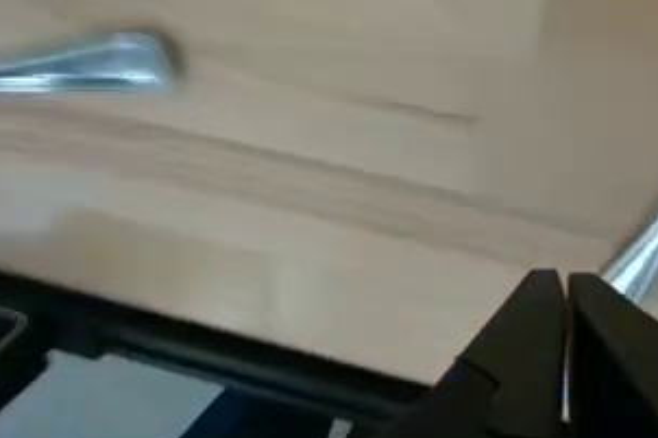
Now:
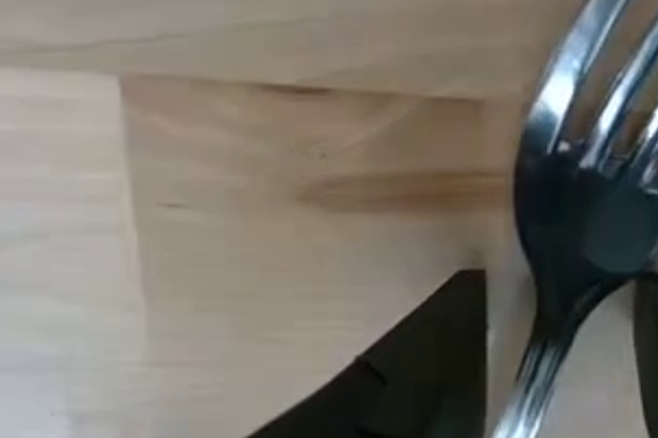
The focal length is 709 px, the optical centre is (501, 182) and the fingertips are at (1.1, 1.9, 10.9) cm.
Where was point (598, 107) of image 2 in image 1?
out of view
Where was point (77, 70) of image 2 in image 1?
out of view
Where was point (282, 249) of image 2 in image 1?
[622, 14]
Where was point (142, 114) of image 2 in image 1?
out of view
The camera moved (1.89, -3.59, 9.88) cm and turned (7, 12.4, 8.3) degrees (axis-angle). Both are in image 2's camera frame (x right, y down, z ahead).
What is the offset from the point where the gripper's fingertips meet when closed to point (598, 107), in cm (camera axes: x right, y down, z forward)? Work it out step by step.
Match in image 1: out of view, so can't triangulate
Estimated depth: about 10.0 cm
Right of the camera = (x - centre x) * depth / focal length = (598 - 501) * 10.0 / 709 = 1.4 cm
Down from the camera = (y - centre y) * depth / focal length = (107 - 182) * 10.0 / 709 = -1.1 cm
Offset = (right, down, depth) - fingertips = (1.4, -1.1, 10.0) - (1.1, 1.9, 10.9) = (0.3, -3.0, -0.9) cm
Between the fingers? no
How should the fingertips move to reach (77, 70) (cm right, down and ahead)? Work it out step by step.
Match in image 1: out of view, so can't triangulate
Estimated depth: about 9.6 cm
Right of the camera = (x - centre x) * depth / focal length = (77 - 501) * 9.6 / 709 = -5.7 cm
Down from the camera = (y - centre y) * depth / focal length = (70 - 182) * 9.6 / 709 = -1.5 cm
Offset = (right, down, depth) - fingertips = (-5.7, -1.5, 9.6) - (1.1, 1.9, 10.9) = (-6.8, -3.4, -1.3) cm
Between the fingers? no
